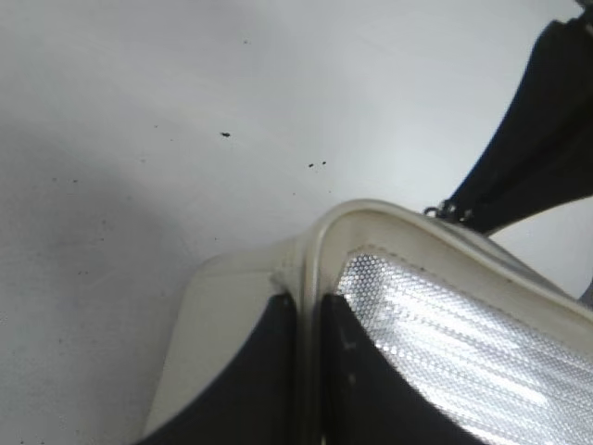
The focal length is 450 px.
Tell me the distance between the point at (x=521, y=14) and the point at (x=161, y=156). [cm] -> I get 31.3 cm.
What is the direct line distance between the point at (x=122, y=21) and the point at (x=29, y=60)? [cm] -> About 5.1 cm, straight-line.
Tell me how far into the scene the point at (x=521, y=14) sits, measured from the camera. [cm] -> Looks like 37.2 cm.
